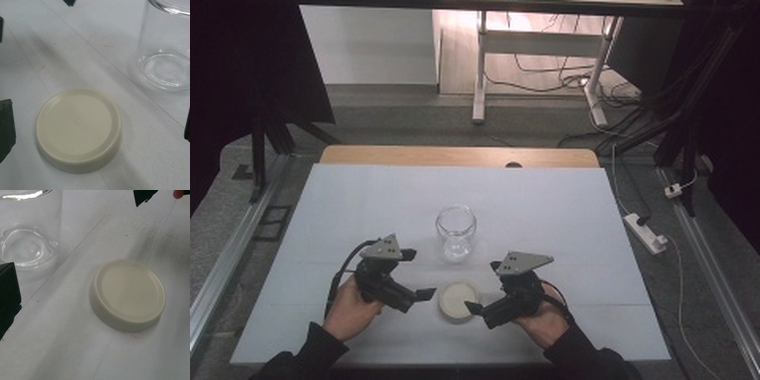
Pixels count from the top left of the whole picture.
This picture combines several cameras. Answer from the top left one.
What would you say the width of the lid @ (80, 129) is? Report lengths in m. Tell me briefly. Edge to edge, the lid @ (80, 129) spans 0.076 meters.
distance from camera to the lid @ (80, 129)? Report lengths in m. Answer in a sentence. The picture puts the lid @ (80, 129) at a depth of 0.157 meters.
